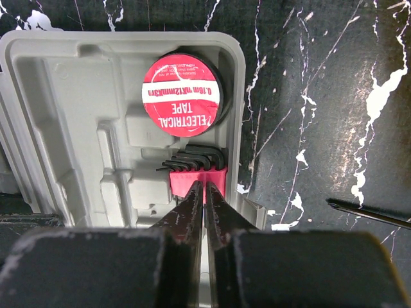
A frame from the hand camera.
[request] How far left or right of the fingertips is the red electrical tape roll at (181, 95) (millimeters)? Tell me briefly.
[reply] Around 11 millimetres left.
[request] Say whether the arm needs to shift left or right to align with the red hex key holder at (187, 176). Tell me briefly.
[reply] Left, no doubt.
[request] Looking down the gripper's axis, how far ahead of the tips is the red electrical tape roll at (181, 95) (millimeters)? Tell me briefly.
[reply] Still 23 millimetres.
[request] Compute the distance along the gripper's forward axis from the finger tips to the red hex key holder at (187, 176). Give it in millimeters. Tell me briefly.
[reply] 6 millimetres ahead.
